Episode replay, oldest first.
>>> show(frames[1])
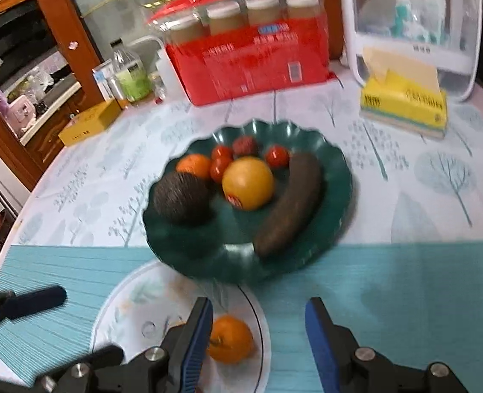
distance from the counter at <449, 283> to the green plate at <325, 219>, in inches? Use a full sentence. The actual distance between the counter at <449, 283> and the green plate at <325, 219> is close to 5.6 inches.
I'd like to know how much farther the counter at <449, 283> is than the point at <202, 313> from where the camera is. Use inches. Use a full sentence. With the point at <202, 313> set to zero depth, the counter at <449, 283> sits at 2.9 inches.
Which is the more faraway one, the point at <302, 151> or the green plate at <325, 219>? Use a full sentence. Looking at the point at <302, 151> and the green plate at <325, 219>, the one further back is the point at <302, 151>.
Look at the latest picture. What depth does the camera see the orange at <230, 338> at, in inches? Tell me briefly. The scene depth at the orange at <230, 338> is 6.8 inches.
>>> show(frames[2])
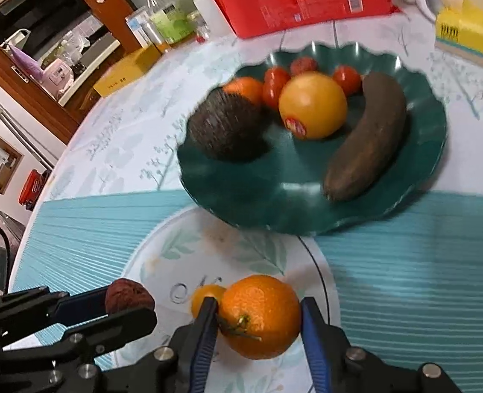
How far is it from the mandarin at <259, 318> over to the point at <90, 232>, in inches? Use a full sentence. As the crow flies, the mandarin at <259, 318> to the point at <90, 232> is 11.1 inches.
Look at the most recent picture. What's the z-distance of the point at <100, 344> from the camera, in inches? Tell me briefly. The point at <100, 344> is at a depth of 3.8 inches.
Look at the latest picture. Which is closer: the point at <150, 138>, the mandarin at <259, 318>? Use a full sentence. Of the mandarin at <259, 318> and the point at <150, 138>, the one nearer the lens is the mandarin at <259, 318>.
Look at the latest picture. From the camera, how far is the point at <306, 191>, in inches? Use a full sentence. The distance between the lens and the point at <306, 191> is 7.4 inches.
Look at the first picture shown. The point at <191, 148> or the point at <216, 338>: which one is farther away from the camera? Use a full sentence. Given the point at <191, 148> and the point at <216, 338>, the farther one from the lens is the point at <191, 148>.
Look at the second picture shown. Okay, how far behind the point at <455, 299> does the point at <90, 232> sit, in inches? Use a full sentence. The extra depth of the point at <90, 232> over the point at <455, 299> is 7.4 inches.
